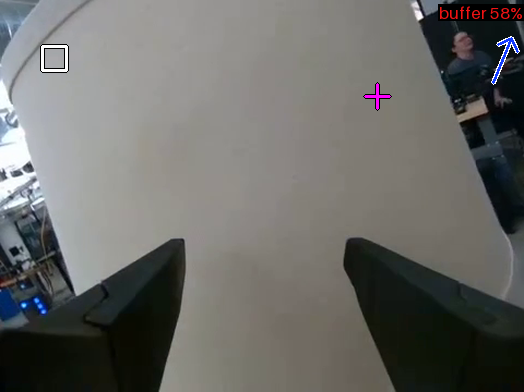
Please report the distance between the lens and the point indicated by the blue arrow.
In this image, the depth of the point indicated by the blue arrow is roughly 2.85 metres.
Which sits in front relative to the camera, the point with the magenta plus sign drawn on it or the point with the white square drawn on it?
Between the point with the magenta plus sign drawn on it and the point with the white square drawn on it, the one closer to the camera is the point with the magenta plus sign drawn on it.
